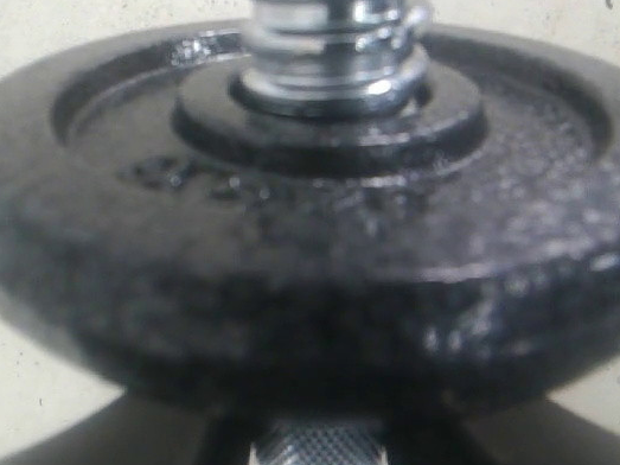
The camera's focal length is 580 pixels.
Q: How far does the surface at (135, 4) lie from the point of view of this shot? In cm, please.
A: 24.0 centimeters.
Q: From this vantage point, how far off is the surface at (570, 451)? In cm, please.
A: 6.5 centimeters.
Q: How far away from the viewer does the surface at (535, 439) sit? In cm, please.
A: 6.9 centimeters.
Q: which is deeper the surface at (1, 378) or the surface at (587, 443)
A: The surface at (1, 378).
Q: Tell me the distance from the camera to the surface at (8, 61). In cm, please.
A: 25.2 centimeters.
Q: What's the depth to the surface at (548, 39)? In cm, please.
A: 20.8 centimeters.
